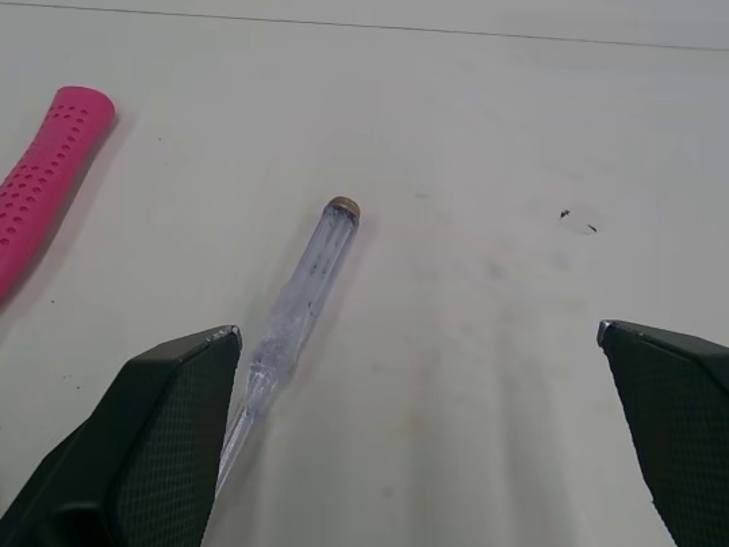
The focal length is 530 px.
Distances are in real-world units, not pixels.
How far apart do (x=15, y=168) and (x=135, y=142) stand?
0.043m

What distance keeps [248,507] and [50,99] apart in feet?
0.632

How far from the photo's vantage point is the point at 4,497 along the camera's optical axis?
0.139m

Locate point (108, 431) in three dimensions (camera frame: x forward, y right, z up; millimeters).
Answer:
(63, -30, -19)

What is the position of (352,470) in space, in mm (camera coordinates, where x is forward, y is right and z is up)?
(144, -3, -54)

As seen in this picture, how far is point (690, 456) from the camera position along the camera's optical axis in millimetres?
73

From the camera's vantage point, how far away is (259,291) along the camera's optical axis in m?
0.175

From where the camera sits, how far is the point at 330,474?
0.471ft

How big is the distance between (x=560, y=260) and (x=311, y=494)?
11.4cm

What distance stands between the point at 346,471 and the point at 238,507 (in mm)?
30

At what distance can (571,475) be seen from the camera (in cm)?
14.3

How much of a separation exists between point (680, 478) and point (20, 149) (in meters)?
0.241

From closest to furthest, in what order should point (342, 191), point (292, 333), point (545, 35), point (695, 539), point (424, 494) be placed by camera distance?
1. point (695, 539)
2. point (424, 494)
3. point (292, 333)
4. point (342, 191)
5. point (545, 35)

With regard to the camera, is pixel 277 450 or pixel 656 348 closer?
pixel 656 348

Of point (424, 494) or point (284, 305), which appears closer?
point (424, 494)

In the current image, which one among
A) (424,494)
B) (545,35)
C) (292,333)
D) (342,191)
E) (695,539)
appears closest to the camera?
(695,539)

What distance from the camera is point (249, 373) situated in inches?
6.26

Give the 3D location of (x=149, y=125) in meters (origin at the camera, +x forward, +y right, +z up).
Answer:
(0.220, -0.088, 0.061)

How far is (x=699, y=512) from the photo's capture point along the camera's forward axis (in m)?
0.071

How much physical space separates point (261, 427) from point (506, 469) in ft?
0.229

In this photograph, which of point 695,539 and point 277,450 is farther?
point 277,450

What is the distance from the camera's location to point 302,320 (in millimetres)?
169

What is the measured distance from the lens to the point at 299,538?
0.440 ft
